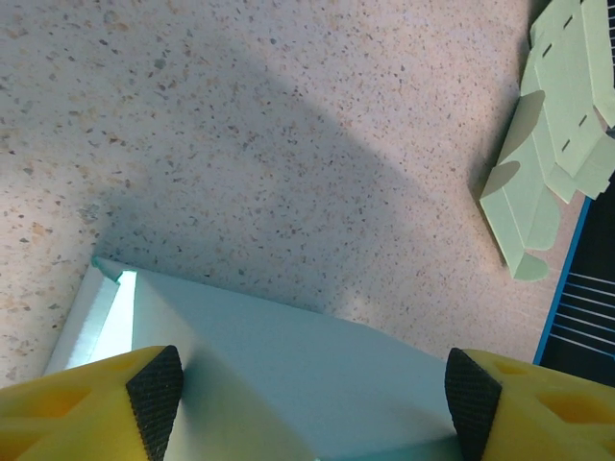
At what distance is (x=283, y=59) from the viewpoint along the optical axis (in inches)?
7.93

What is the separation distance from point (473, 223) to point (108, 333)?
1.090 ft

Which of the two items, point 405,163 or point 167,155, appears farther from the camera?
point 405,163

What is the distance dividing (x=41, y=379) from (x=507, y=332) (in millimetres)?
531

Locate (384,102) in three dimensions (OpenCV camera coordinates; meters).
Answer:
(0.053, -0.088, 0.258)

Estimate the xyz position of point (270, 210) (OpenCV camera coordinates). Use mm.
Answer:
(-21, -11, 213)

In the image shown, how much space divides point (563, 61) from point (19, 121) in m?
0.518

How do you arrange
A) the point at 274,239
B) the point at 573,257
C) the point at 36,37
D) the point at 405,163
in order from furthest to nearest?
the point at 573,257
the point at 405,163
the point at 274,239
the point at 36,37

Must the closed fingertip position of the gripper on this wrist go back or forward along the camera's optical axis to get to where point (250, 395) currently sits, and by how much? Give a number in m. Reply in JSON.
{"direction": "back", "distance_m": 0.017}

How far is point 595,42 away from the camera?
0.447 meters

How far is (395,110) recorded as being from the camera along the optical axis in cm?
26.7

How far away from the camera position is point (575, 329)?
0.609 metres

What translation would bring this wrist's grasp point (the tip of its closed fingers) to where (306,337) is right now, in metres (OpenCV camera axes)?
(-0.002, 0.009, 0.056)

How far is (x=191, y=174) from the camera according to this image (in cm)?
18.1

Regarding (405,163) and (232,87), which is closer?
(232,87)

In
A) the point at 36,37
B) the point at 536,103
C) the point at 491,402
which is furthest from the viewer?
the point at 536,103

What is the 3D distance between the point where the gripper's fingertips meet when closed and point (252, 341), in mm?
27

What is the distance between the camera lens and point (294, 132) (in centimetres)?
21.5

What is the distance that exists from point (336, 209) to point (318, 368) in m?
0.149

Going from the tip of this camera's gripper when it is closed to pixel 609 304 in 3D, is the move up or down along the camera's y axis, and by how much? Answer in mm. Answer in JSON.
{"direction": "down", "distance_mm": 85}

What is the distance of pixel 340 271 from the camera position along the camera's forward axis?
0.852ft

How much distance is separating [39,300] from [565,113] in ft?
1.842

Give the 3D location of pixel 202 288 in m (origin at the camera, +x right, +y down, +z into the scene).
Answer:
(-0.051, 0.028, 0.181)

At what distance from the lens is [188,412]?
9.3 cm

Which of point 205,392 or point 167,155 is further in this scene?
point 167,155

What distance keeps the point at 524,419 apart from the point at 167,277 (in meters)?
0.154

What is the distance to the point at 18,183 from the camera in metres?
0.139
